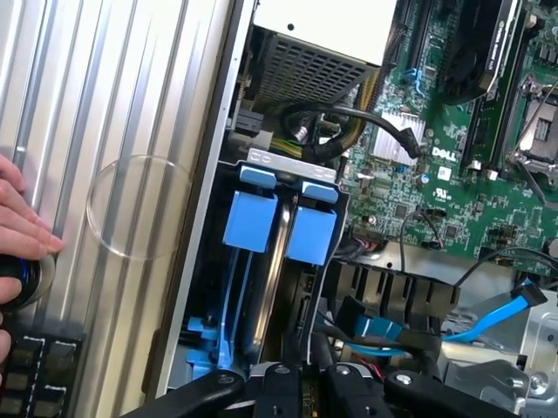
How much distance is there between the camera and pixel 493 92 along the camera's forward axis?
31.1cm

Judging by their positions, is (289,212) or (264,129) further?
(264,129)

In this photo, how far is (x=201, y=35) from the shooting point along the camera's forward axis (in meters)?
0.31

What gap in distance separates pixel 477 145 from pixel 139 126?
12.22 inches

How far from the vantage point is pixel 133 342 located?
0.31 m

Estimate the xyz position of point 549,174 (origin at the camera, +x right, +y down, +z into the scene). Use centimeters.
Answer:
(27.5, -3.9, 34.3)

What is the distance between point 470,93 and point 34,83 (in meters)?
0.36

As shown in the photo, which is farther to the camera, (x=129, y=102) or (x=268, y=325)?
(x=129, y=102)

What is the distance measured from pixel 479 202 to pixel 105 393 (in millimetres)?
398

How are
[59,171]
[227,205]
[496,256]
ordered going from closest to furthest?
[227,205], [59,171], [496,256]

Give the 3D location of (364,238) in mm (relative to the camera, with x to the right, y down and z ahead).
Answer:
(79, 23, 315)

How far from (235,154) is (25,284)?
0.21 metres

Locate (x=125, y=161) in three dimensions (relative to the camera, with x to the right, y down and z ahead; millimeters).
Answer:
(-135, -45, 301)

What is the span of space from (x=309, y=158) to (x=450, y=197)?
175 mm

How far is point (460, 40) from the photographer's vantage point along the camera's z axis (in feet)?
0.96

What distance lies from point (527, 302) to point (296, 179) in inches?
7.25

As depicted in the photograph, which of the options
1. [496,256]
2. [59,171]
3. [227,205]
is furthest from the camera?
[496,256]

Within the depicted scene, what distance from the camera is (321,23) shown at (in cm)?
15.2

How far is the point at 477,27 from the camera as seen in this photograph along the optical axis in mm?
274

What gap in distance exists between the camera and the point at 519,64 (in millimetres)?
332

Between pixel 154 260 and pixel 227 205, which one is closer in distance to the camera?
pixel 227 205

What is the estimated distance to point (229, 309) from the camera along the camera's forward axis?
191 mm

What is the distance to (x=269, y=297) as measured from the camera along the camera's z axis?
0.17 meters
